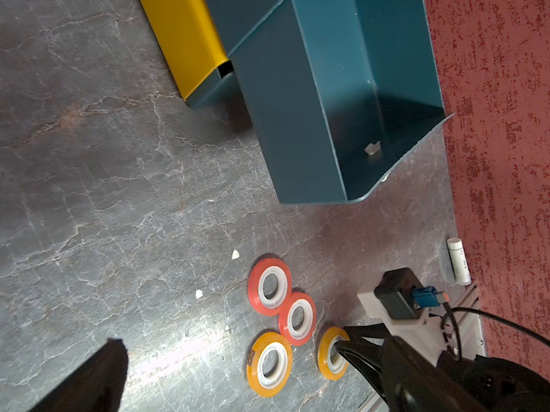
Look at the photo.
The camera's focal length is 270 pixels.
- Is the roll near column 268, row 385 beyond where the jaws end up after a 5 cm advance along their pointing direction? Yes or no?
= yes
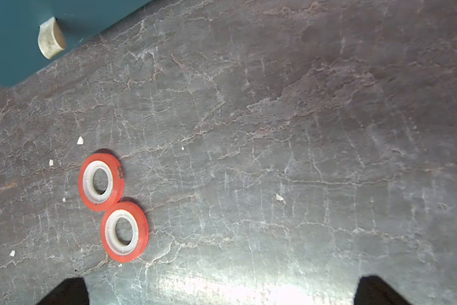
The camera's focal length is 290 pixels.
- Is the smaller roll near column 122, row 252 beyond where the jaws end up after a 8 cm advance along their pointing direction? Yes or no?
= yes
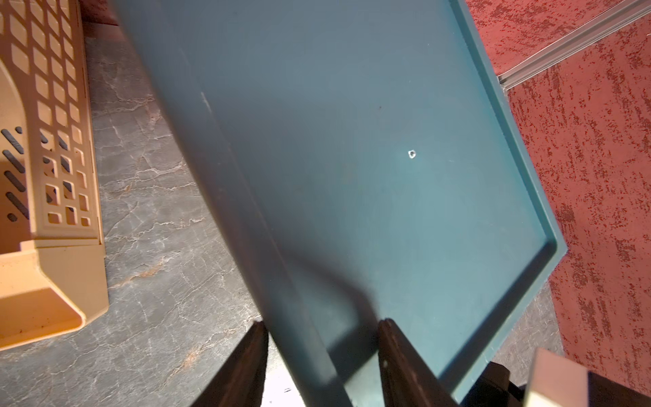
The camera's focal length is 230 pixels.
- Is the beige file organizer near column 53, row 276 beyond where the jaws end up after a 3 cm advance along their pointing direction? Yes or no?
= yes
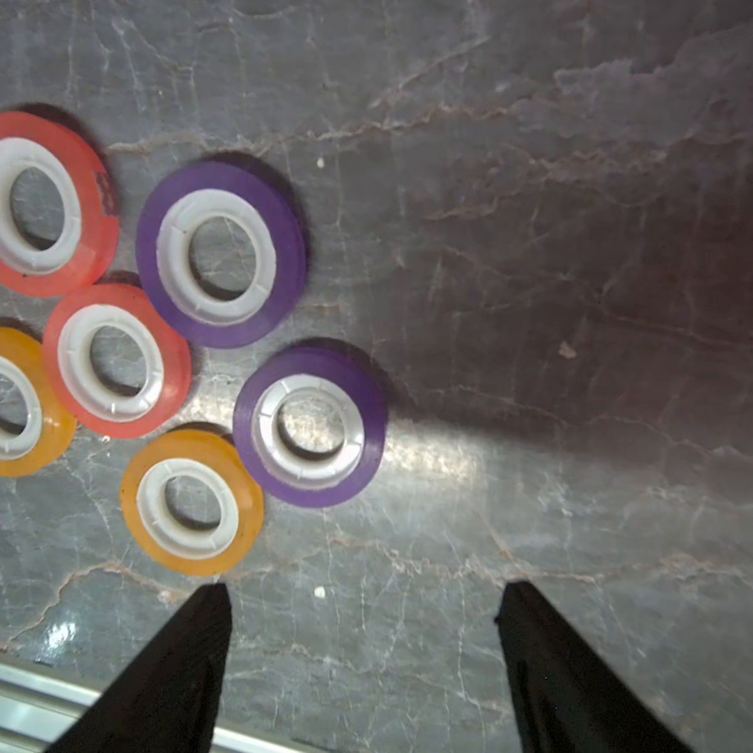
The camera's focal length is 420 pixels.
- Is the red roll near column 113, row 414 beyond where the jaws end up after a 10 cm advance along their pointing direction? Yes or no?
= no
